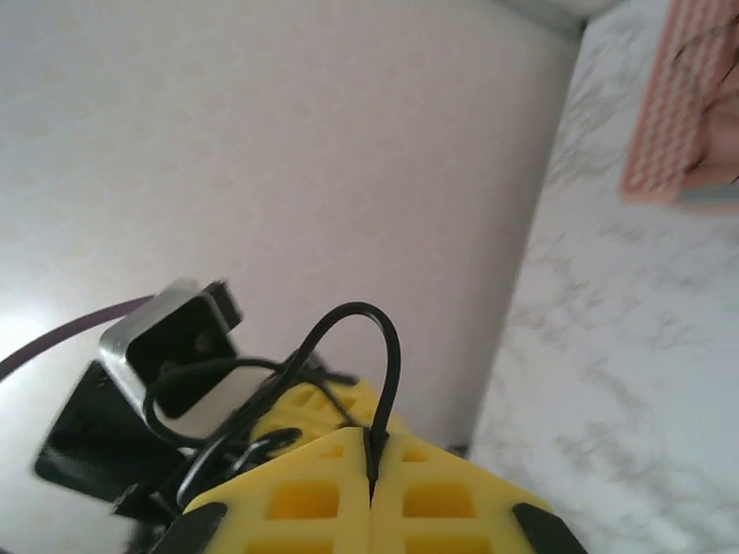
What distance separates point (492,331) from the camera? A rough figure will do.
Around 76 cm.
Let me know the depth of point (53,413). A rough figure will do.
59 cm or so.
Of the two, point (648,530) and point (356,232), which is closest to the camera?
Closer: point (648,530)
Which one is more in the foreground, point (230,301) or point (402,403)?
The closer one is point (230,301).
What's the depth of point (97,51) in this frame? A rough figure will do.
It's about 56 cm away.
